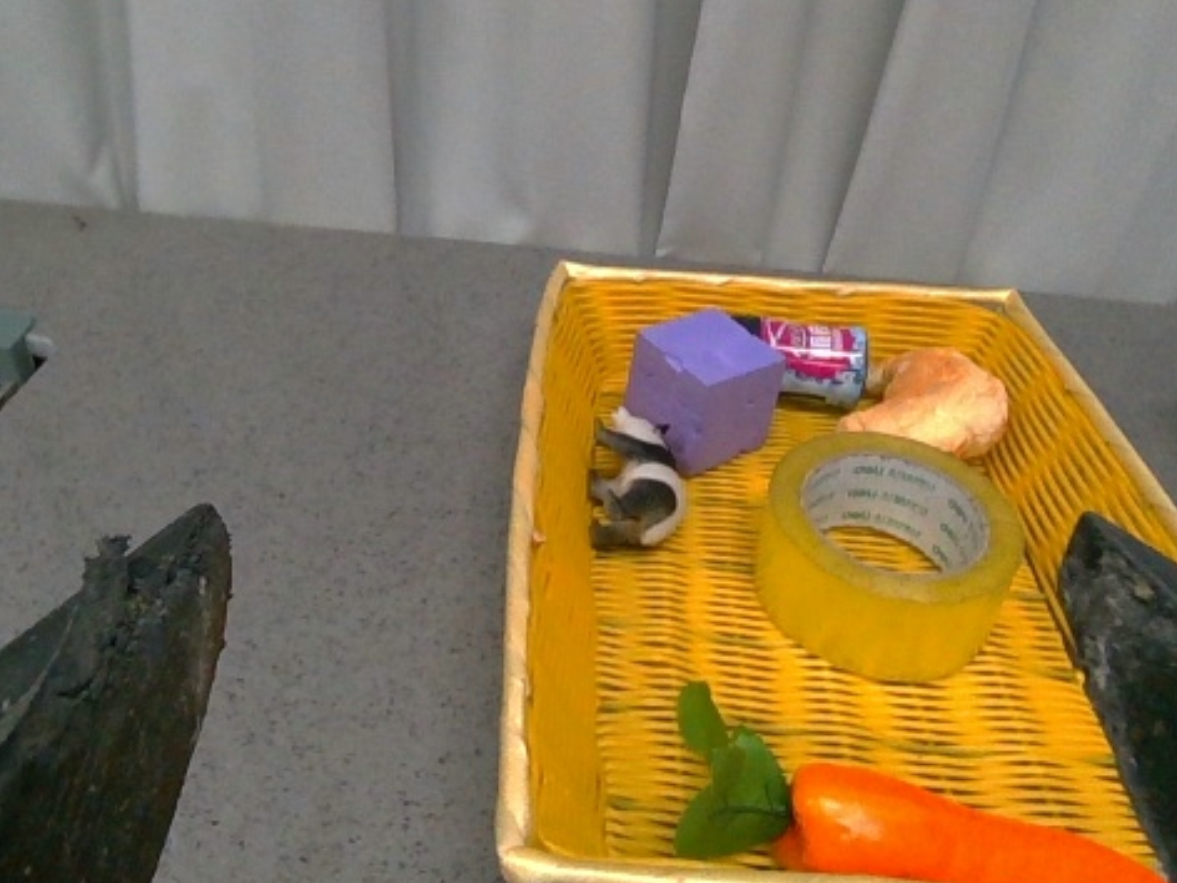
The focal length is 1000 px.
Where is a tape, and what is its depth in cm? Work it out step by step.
Pixel: (881, 622)
Edge pixels: (770, 506), (998, 606)
Size in pixels = √((998 − 770)² + (606 − 506)²) = 249 px
Real size ≈ 10.1 cm
Depth = focal length × real size / size in pixels = 1000 × 10.1 / 249 = 40.6 cm
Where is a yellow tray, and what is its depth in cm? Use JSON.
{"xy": [609, 632], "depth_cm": 43.8}
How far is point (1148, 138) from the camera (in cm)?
67.6
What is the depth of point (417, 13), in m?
0.689
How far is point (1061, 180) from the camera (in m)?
0.705
